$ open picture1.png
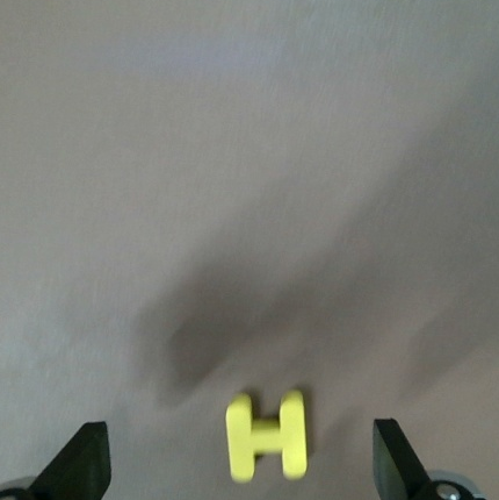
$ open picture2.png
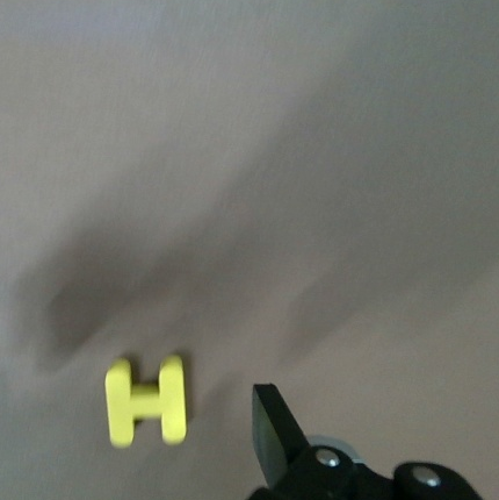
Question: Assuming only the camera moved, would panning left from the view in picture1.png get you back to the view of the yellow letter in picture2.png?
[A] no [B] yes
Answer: A

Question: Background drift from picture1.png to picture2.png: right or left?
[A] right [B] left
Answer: B

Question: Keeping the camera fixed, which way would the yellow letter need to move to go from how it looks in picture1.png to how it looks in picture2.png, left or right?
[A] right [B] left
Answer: B

